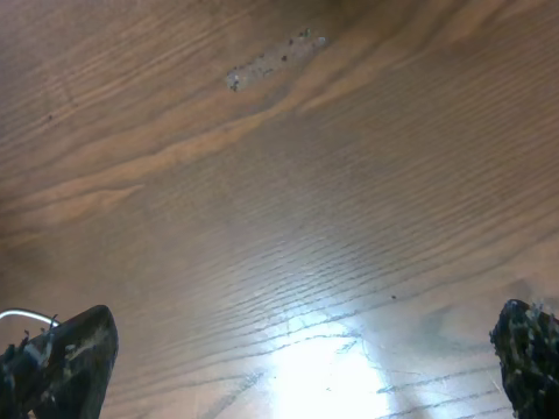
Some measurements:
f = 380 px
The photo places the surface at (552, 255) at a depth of 26.6 cm.
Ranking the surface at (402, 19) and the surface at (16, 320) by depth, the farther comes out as the surface at (16, 320).
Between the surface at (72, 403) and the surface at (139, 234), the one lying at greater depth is the surface at (139, 234).
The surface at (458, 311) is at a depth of 28.3 cm.
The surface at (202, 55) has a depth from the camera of 29.9 cm.
